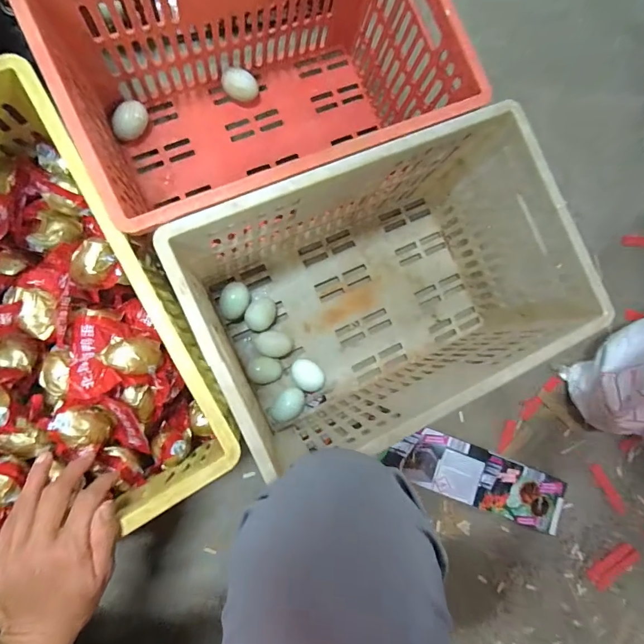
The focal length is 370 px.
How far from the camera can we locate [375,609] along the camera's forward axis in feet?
0.899

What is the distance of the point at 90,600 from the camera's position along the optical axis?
32.3 centimetres

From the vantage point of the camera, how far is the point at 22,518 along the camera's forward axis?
1.080ft

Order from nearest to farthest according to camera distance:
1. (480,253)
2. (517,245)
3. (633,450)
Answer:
(517,245), (480,253), (633,450)

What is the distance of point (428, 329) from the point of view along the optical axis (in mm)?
666

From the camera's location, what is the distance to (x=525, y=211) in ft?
1.652

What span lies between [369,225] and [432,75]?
0.764 feet

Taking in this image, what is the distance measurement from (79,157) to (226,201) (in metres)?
0.145

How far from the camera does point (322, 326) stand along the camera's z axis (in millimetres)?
628

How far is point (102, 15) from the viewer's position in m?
0.449

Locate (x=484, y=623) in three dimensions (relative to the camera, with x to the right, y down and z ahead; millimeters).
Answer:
(282, 522, 644)

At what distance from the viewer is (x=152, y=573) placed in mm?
563

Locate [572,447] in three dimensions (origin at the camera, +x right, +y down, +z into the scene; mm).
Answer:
(466, 233, 692)

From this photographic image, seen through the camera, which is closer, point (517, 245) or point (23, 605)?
point (23, 605)

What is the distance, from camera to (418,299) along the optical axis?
0.663m

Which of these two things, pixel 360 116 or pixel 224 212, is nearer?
pixel 224 212

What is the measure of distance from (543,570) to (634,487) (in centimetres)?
25.0

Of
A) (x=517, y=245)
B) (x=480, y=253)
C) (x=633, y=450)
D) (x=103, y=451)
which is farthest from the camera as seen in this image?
(x=633, y=450)

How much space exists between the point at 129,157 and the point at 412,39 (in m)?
0.461

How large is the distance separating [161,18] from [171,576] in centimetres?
78.5

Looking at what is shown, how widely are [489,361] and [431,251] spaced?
0.268 metres

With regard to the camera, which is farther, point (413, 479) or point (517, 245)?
point (413, 479)

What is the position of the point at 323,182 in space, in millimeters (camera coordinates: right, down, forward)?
(2, -156, 415)
